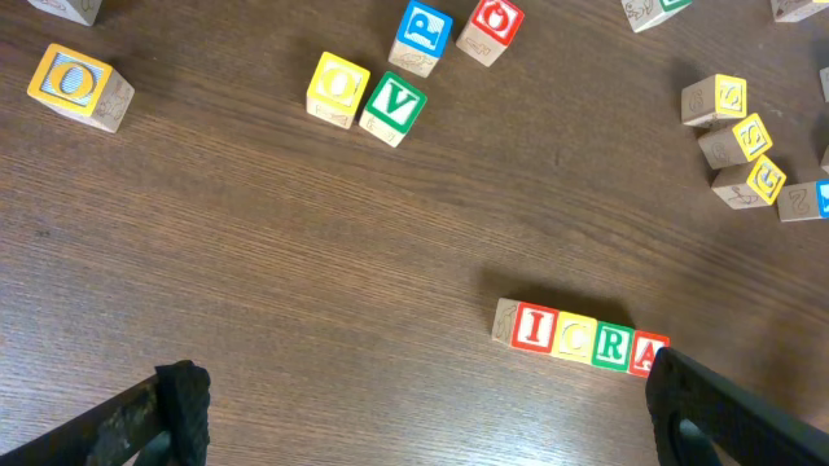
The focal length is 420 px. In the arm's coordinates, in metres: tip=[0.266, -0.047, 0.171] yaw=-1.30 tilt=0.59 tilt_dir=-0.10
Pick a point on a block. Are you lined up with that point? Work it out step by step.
Block: pixel (75, 84)
Going straight down, the gripper lands at: (345, 310)
Offset right in the image ≈ -0.144 m
Offset up in the image ≈ 0.120 m
Image right, in the arm's axes = (cos(yaw), sin(yaw)) = (cos(-1.30), sin(-1.30)) = (0.267, -0.964)
Image up, in the arm's axes = (-sin(yaw), cos(yaw)) = (0.964, 0.267)
Move = offset right × image right + offset up × image up = -0.144 × (0.267, -0.964) + 0.120 × (0.964, 0.267) = (0.077, 0.171) m
Goal = tip + move = (0.266, -0.047) + (0.077, 0.171) = (0.343, 0.124) m
Length of the move = √(0.077² + 0.171²) = 0.188 m
Lined up (within 0.02 m)? 0.188 ≥ 0.02, so no
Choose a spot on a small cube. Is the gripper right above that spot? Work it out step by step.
Small cube: pixel (715, 102)
Going straight down, the gripper lands at: (345, 310)
Offset right in the image ≈ 0.274 m
Offset up in the image ≈ 0.158 m
Image right, in the arm's axes = (cos(yaw), sin(yaw)) = (cos(-1.30), sin(-1.30)) = (0.267, -0.964)
Image up, in the arm's axes = (-sin(yaw), cos(yaw)) = (0.964, 0.267)
Move = offset right × image right + offset up × image up = 0.274 × (0.267, -0.964) + 0.158 × (0.964, 0.267) = (0.225, -0.222) m
Goal = tip + move = (0.266, -0.047) + (0.225, -0.222) = (0.491, -0.269) m
Length of the move = √(0.225² + (-0.222)²) = 0.316 m
Lined up (within 0.02 m)? 0.316 ≥ 0.02, so no
